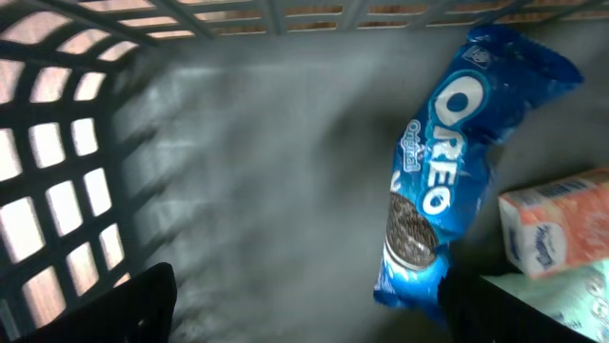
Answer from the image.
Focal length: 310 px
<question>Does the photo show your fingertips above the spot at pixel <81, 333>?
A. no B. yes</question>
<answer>B</answer>
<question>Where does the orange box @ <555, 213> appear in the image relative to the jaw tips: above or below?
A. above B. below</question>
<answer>A</answer>
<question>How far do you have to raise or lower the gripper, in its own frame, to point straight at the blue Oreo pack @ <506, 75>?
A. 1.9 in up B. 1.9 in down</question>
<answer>A</answer>
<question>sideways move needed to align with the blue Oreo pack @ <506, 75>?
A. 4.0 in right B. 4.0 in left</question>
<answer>A</answer>
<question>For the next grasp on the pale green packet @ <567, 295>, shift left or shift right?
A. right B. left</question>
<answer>A</answer>
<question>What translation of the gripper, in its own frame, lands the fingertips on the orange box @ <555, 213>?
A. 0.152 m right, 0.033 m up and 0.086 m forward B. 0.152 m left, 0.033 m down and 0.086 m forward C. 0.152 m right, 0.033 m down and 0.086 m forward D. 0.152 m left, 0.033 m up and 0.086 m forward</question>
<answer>C</answer>
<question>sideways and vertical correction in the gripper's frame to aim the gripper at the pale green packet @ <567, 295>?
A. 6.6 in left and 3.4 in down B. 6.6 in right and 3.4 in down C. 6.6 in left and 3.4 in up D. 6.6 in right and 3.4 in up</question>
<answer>B</answer>
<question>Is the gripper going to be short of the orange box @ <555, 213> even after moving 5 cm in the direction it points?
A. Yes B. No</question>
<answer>A</answer>
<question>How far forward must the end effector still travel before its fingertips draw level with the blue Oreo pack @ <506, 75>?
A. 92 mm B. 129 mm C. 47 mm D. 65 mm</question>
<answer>A</answer>
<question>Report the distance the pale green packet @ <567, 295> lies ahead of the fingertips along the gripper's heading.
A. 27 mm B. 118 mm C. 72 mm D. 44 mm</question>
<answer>C</answer>
